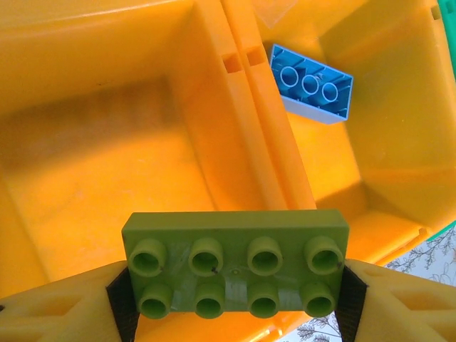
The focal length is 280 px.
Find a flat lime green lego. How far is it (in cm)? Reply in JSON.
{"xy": [235, 264], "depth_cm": 8.2}
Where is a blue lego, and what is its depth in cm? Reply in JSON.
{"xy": [311, 85], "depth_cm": 18.1}
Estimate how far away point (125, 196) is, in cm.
16.0
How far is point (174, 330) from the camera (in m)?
0.157
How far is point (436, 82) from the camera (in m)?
0.150
